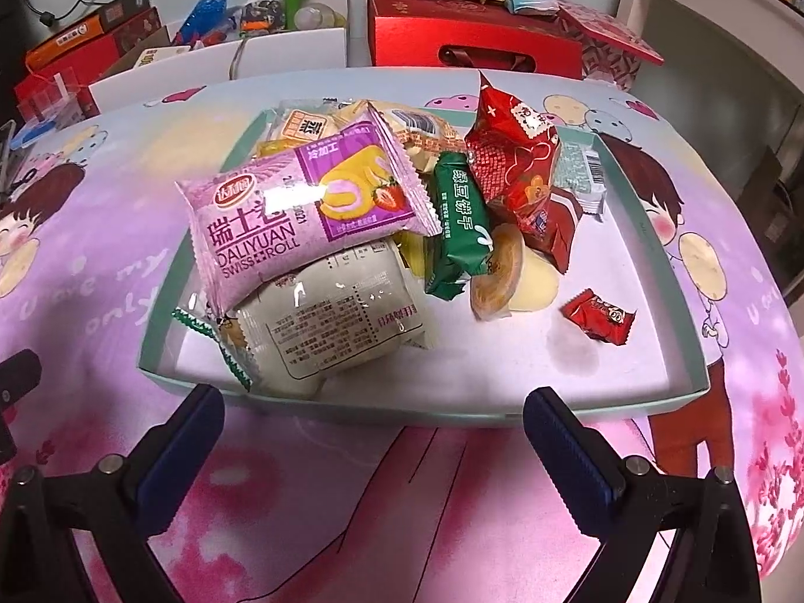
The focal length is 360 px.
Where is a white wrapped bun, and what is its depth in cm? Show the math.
Pixel: (330, 326)
Opposite edges: (251, 357), (413, 280)
Apparent span = √((413 - 251)² + (357 - 280)²) = 179 px
Actual span ≈ 8.5 cm
Depth = focal length · actual span / apparent span = 360 · 8.5 / 179 = 17.1 cm
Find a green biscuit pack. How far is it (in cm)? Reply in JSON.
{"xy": [462, 226], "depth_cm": 16.8}
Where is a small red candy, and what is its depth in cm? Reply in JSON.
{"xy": [600, 317], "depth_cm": 16.6}
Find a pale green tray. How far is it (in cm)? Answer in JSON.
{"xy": [661, 290], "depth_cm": 17.5}
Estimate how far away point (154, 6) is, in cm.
50.8
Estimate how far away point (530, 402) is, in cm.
9.9
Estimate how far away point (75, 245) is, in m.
0.228
